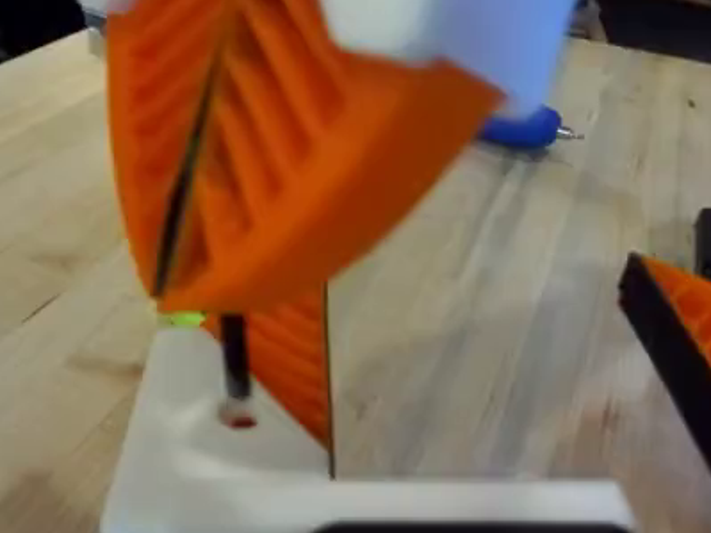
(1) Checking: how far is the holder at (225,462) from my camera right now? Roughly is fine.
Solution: 93 millimeters
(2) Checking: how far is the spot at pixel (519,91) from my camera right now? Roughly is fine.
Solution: 94 millimeters
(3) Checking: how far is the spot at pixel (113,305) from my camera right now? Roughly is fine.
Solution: 413 millimeters
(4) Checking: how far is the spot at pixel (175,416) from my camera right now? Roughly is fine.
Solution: 101 millimeters
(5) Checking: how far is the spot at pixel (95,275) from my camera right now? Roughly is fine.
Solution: 433 millimeters
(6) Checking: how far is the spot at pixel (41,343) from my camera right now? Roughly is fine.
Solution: 381 millimeters
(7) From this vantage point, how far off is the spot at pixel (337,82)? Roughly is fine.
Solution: 93 millimeters
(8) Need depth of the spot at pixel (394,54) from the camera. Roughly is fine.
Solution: 83 millimeters
